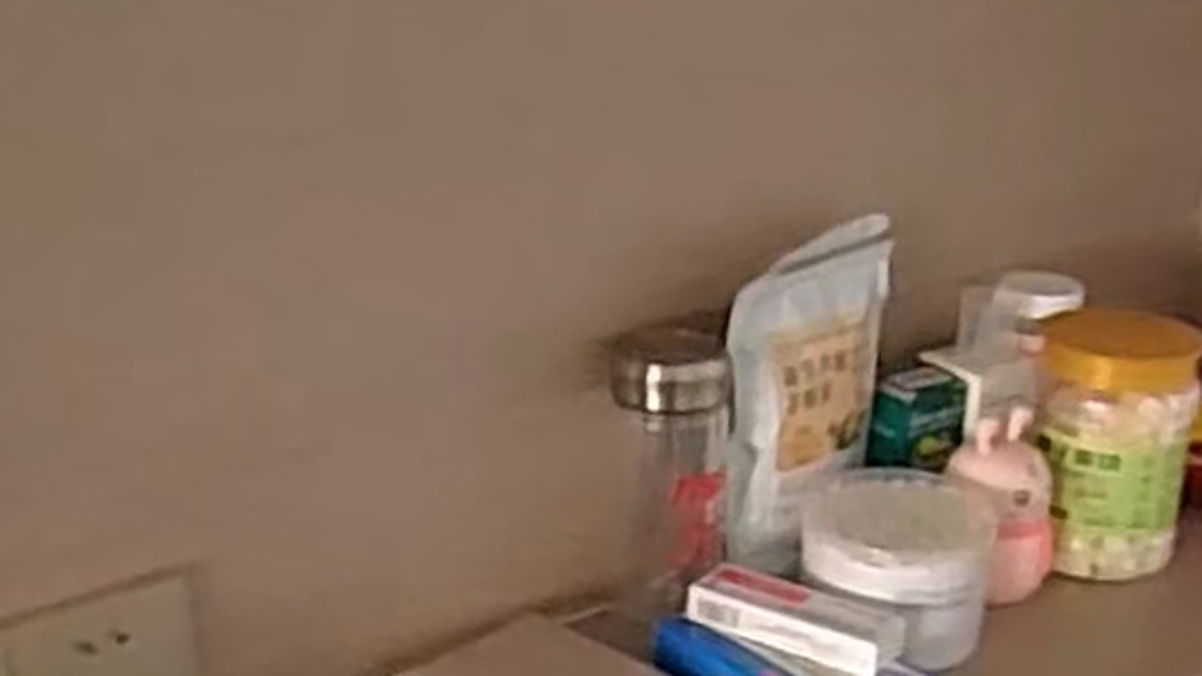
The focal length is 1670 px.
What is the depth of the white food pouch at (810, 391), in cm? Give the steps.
Edges: (834, 226), (783, 570)
True size ≈ 20.5 cm
Size in pixels = sqrt((834 - 783)^2 + (570 - 226)^2) = 348 px
Depth = focal length * true size / size in pixels = 1670 * 20.5 / 348 = 98.4 cm
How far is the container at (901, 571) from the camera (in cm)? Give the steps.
Edges: (925, 471), (925, 671)
True size ≈ 11.4 cm
Size in pixels = 671 - 471 = 200 px
Depth = focal length * true size / size in pixels = 1670 * 11.4 / 200 = 95.2 cm
